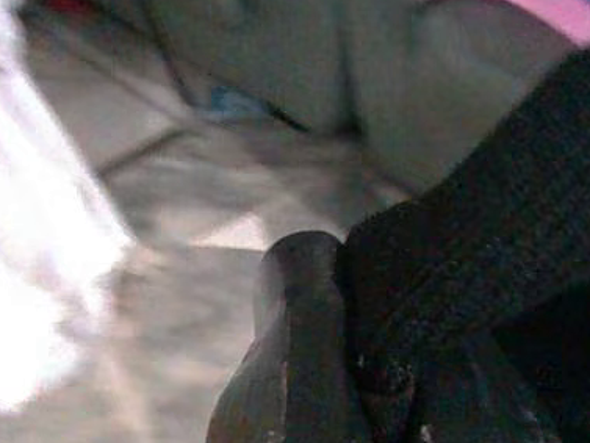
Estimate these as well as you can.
In terms of distance from the camera, does the spot at (212, 301) exceed the spot at (310, 412)? True or false?

True.

From the camera's point of view, is the spot at (182, 318) more than 60 centimetres away? True or false?

True.

How far does the spot at (172, 260) lie from the point of view of this shot?

104.6 centimetres.

The spot at (379, 50) — depth?

86.5 centimetres.

Guess how far the spot at (445, 423) is from the lens.

6.0 centimetres.

What's the range from the camera to the spot at (356, 313)?

6.9 centimetres.

